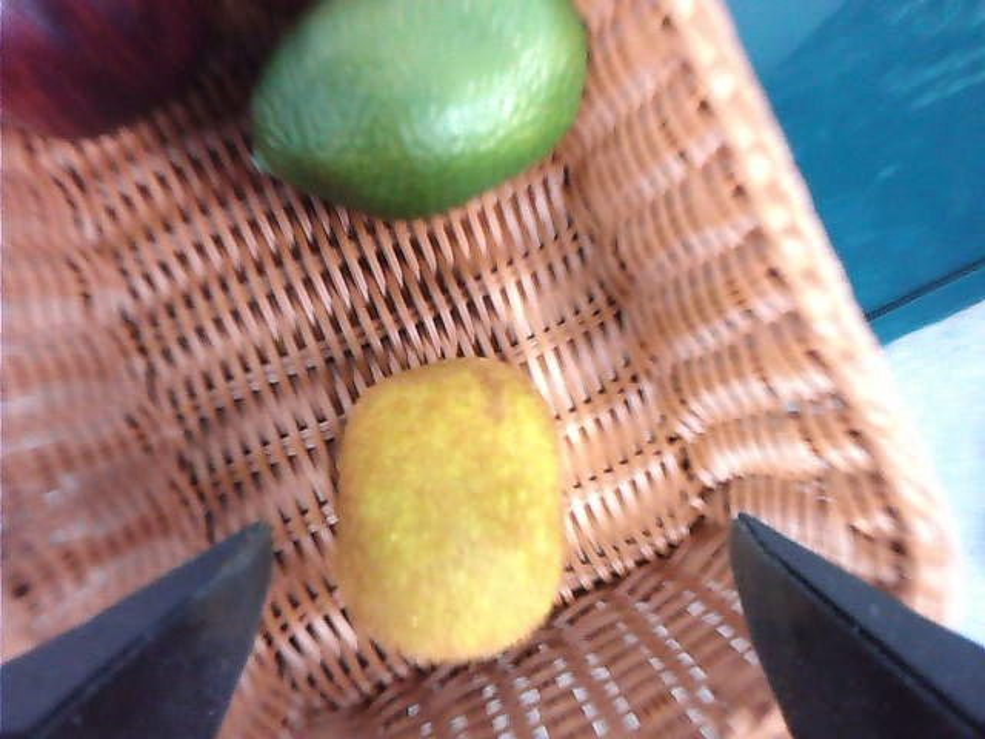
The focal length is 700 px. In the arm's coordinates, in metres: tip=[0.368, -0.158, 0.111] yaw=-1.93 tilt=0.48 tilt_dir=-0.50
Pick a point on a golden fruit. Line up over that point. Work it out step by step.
Golden fruit: at (450, 505)
Spot straight below the gripper: (499, 523)
Gap right in the picture ≈ -0.011 m
Gap up in the picture ≈ 0.004 m
Picture right, in the arm's axes = (cos(yaw), sin(yaw)) = (cos(-1.93), sin(-1.93)) = (-0.352, -0.936)
Picture up, in the arm's axes = (-sin(yaw), cos(yaw)) = (0.936, -0.352)
Move = gap right × picture right + gap up × picture up = -0.011 × (-0.352, -0.936) + 0.004 × (0.936, -0.352) = (0.008, 0.009) m
New position = tip + move = (0.368, -0.158) + (0.008, 0.009) = (0.376, -0.149) m
Length of the move = √(0.008² + 0.009²) = 0.012 m
Lined up before the move (within 0.02 m)? 0.012 < 0.02, so yes
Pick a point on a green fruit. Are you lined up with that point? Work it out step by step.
Green fruit: at (419, 100)
Spot straight below the gripper: (499, 523)
Gap right in the picture ≈ -0.017 m
Gap up in the picture ≈ 0.092 m
Picture right, in the arm's axes = (cos(yaw), sin(yaw)) = (cos(-1.93), sin(-1.93)) = (-0.352, -0.936)
Picture up, in the arm's axes = (-sin(yaw), cos(yaw)) = (0.936, -0.352)
Move = gap right × picture right + gap up × picture up = -0.017 × (-0.352, -0.936) + 0.092 × (0.936, -0.352) = (0.092, -0.016) m
New position = tip + move = (0.368, -0.158) + (0.092, -0.016) = (0.460, -0.174) m
Length of the move = √(0.092² + (-0.016)²) = 0.093 m
Lined up (within 0.02 m)? 0.093 ≥ 0.02, so no
